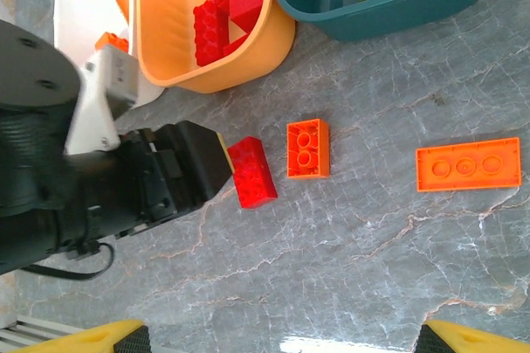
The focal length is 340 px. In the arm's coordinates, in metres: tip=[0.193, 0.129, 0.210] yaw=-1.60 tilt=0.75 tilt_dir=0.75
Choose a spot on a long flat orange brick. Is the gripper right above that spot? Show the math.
Long flat orange brick: pixel (468, 164)
Going straight down, the gripper lands at: (426, 264)
Offset right in the image ~ 0.032 m
Offset up in the image ~ 0.071 m
Image right, in the arm's axes = (cos(yaw), sin(yaw)) = (cos(-1.60), sin(-1.60)) = (-0.029, -1.000)
Image up, in the arm's axes = (-sin(yaw), cos(yaw)) = (1.000, -0.029)
Move = offset right * image right + offset up * image up = 0.032 * (-0.029, -1.000) + 0.071 * (1.000, -0.029) = (0.070, -0.034) m
Goal = tip + move = (0.193, 0.129) + (0.070, -0.034) = (0.263, 0.095) m
Length of the move = sqrt(0.070**2 + (-0.034)**2) = 0.078 m
Lined up (within 0.02 m)? 0.078 >= 0.02, so no
